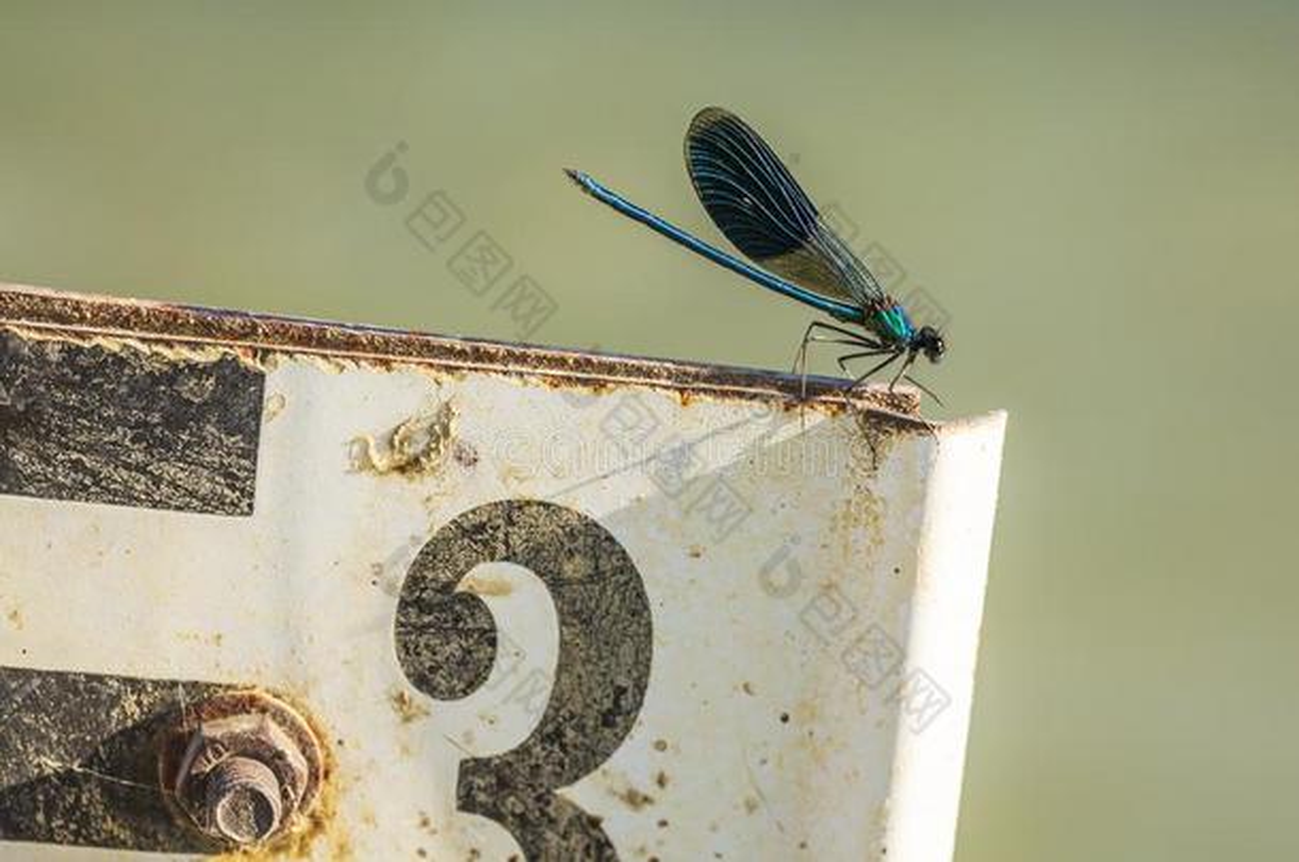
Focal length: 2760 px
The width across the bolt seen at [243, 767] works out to 1.6 cm.
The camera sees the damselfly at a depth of 35.3 cm.
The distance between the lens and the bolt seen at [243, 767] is 26.9 cm.
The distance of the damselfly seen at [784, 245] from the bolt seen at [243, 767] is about 11.6 cm.
